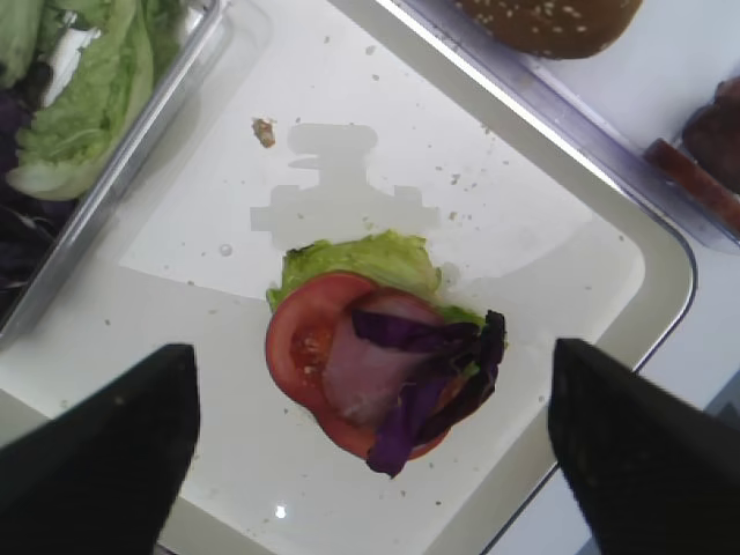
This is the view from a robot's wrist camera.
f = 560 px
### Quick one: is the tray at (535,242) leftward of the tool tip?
No.

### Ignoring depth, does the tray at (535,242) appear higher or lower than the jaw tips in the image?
Higher.

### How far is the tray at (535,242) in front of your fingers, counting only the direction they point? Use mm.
146 mm.

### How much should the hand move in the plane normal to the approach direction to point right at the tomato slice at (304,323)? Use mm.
Left 28 mm; down 46 mm.

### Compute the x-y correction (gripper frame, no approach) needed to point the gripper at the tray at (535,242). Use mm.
Right 78 mm; down 23 mm.

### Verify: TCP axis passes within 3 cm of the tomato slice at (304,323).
No.

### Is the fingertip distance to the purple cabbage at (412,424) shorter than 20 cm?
Yes.

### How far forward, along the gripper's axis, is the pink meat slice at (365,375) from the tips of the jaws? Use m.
0.10 m.

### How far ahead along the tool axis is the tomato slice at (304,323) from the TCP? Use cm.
11 cm.

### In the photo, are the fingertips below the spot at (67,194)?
Yes.

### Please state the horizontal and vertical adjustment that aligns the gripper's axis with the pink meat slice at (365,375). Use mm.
Left 2 mm; down 62 mm.

